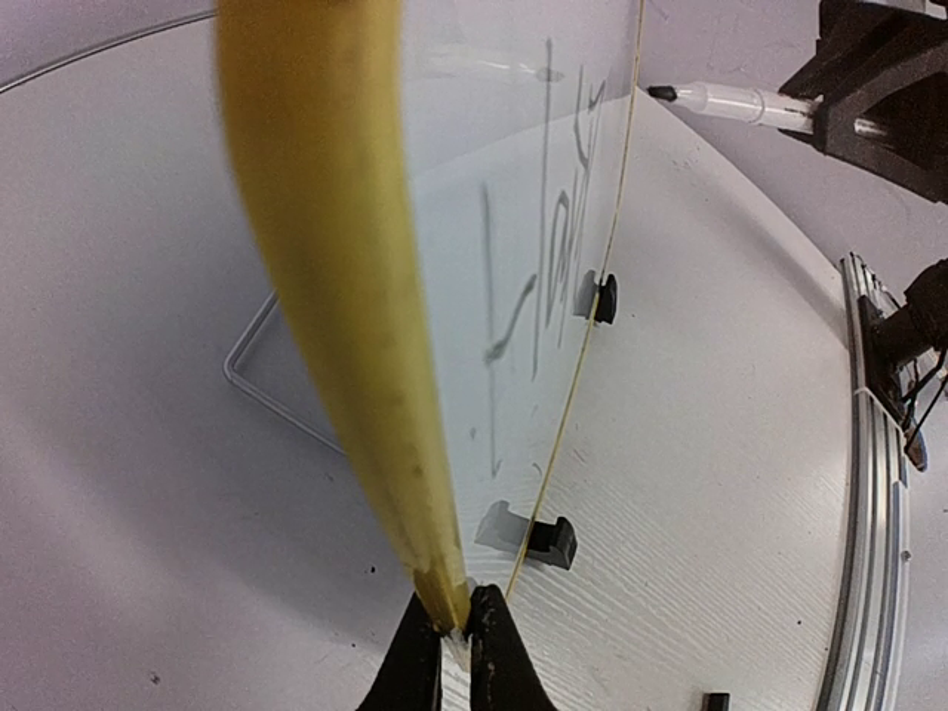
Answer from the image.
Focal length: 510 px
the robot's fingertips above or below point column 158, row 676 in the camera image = Above.
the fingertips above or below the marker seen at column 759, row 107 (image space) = Below.
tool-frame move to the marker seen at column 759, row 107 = Right 75 mm, up 98 mm and forward 56 mm.
